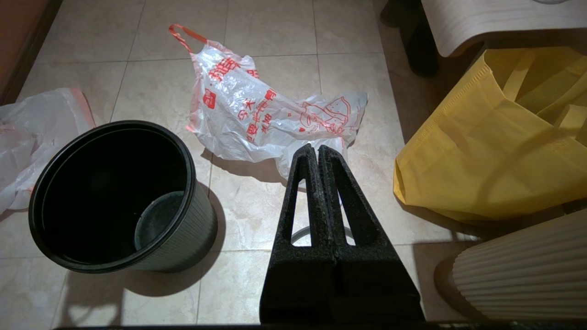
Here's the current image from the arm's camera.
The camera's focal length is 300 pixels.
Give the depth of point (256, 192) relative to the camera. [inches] 28.9 in
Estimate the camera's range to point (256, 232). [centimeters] 69.4 cm
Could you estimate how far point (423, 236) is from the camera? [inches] 26.9 in
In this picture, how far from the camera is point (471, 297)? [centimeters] 52.9 cm
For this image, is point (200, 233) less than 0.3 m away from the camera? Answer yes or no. no
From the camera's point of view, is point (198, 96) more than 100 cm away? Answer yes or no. no
